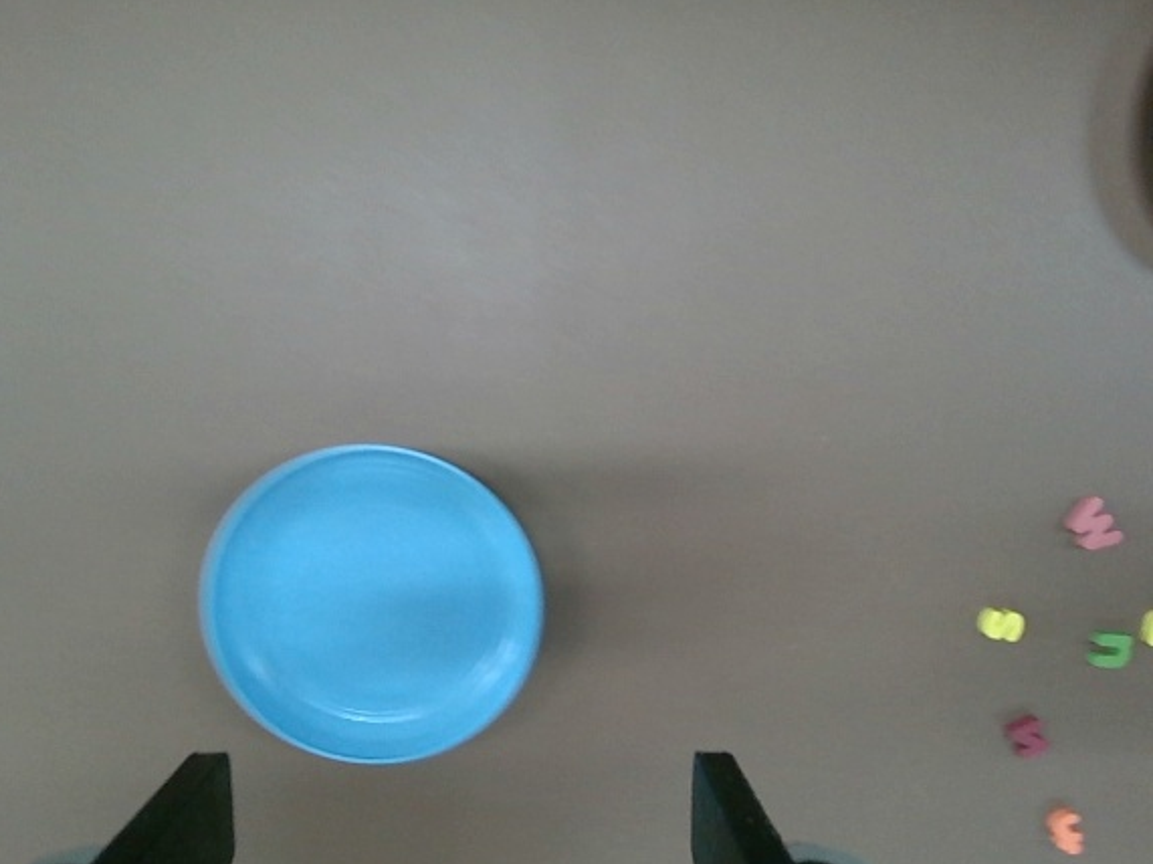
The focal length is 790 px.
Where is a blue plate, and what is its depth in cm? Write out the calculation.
Pixel: (374, 584)
Endpoints: (200, 604), (542, 604)
Span in pixels = 542 - 200 = 342 px
Real span ~ 19.9 cm
Depth = focal length * real span / span in pixels = 790 * 19.9 / 342 = 46.0 cm
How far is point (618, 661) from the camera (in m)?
0.50
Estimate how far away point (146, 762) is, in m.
0.50
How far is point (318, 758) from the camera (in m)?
0.50
